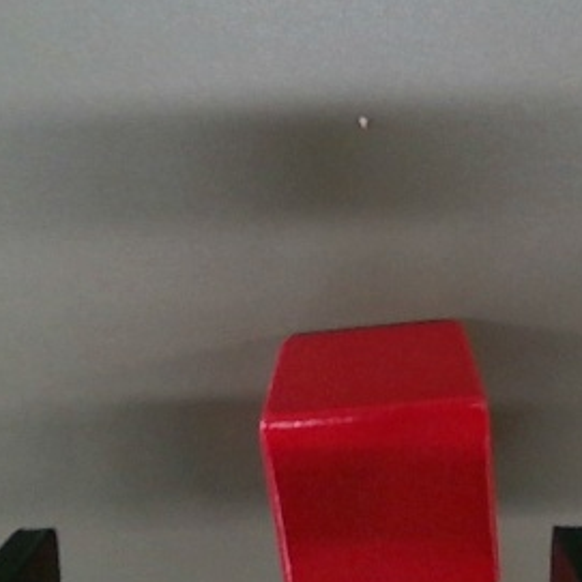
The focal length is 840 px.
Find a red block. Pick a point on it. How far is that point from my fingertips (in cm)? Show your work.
Where the fingertips would meet: pixel (306, 547), depth ≈ 16.4 cm
Red block: pixel (374, 417), depth ≈ 18.3 cm
Ahead = object depth - fingertip depth = 18.3 - 16.4 = 1.9 cm
Right of the fingertips ≈ 1.4 cm
Down from the fingertips ≈ -2.2 cm
Straight-line distance = √(ahead² + right² + down²) = √(1.9² + 1.4² + (-2.2)²) = 3.2 cm
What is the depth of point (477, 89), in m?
0.211
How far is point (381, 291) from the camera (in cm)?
22.6
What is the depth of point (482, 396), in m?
0.183
